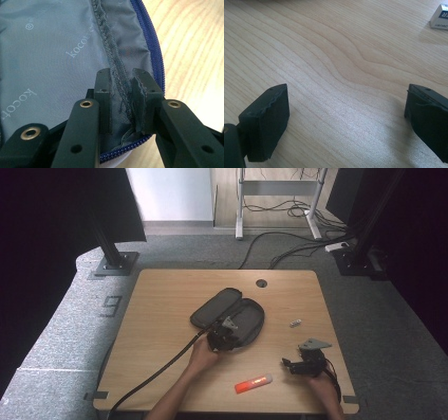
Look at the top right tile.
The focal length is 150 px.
Could you work out the distance between the spot at <392, 149> and the spot at <435, 144>? Report lengths in m.
Answer: Approx. 0.028 m.
What distance is the spot at <274, 136> from the camera at? Report lengths in m.
Answer: Approx. 0.069 m.
What distance separates the spot at <259, 38> from the camera? Report lengths in m.
Answer: Approx. 0.136 m.
Work out how far the spot at <407, 10> is from the camera's viewpoint. Report lengths in m.
Answer: Approx. 0.156 m.
From the camera's viewpoint, is the spot at <435, 144> closer in than the spot at <392, 149>? (Y/N)
Answer: Y.
